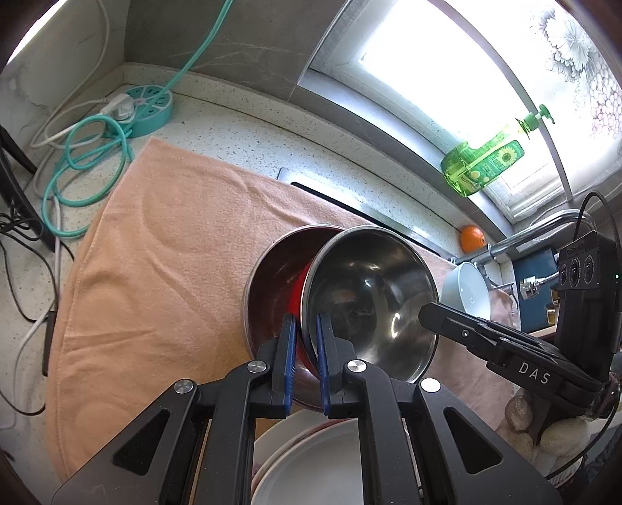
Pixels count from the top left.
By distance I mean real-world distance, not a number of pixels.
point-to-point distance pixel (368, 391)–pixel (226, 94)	43.9cm
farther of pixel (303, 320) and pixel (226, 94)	Pixel (226, 94)
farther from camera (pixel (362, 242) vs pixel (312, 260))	Pixel (362, 242)
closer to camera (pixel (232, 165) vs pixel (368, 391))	Pixel (368, 391)
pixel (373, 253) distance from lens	17.0cm
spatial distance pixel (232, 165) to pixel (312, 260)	20.1cm
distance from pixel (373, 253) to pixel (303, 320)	8.2cm
